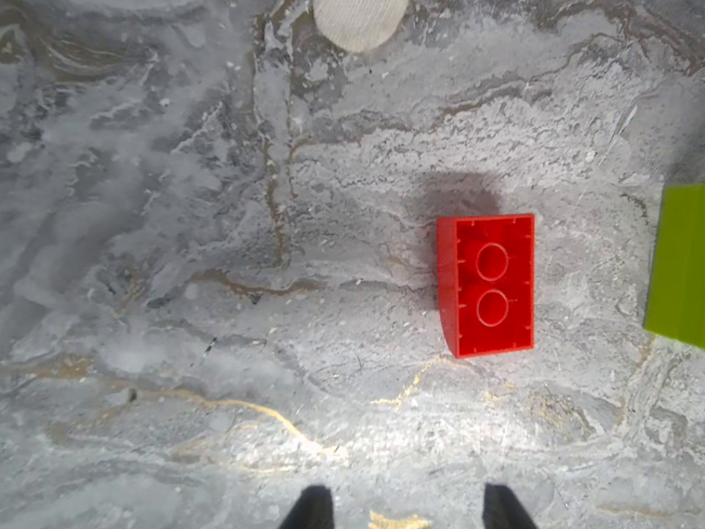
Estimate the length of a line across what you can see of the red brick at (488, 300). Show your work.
Actual size ≈ 4.8 cm
Endpoints: (485, 217), (491, 354)
Size in the image = sqrt((491 - 485)^2 + (354 - 217)^2) = 137 px
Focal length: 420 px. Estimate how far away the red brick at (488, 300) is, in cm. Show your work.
Depth = focal length * actual size / size in the image = 420 * 4.8 / 137 = 14.7 cm
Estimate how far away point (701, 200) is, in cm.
17.4
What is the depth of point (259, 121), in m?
0.15
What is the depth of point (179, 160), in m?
0.14
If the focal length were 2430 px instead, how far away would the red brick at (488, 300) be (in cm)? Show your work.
Depth = focal length * actual size / size in the image = 2430 * 4.8 / 137 = 85.1 cm
